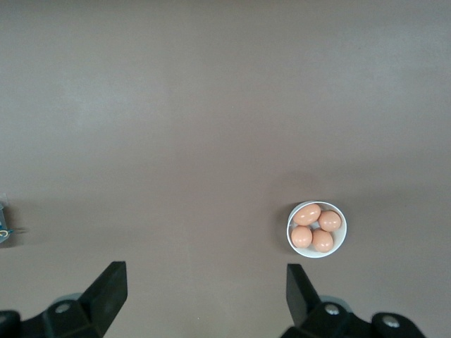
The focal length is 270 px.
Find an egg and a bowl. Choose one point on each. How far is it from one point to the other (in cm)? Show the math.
Egg: pixel (307, 215), depth ≈ 54.0 cm
Bowl: pixel (339, 235), depth ≈ 54.9 cm
Difference in the image plane ≈ 8.0 cm
Depth difference = 54.9 - 54.0 = 0.9 cm
Straight-line distance = √(difference in the image plane² + depth difference²) = √(8.0² + 0.9²) = 8.1 cm
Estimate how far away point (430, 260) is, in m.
0.598
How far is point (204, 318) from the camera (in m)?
0.632
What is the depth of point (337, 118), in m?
0.547
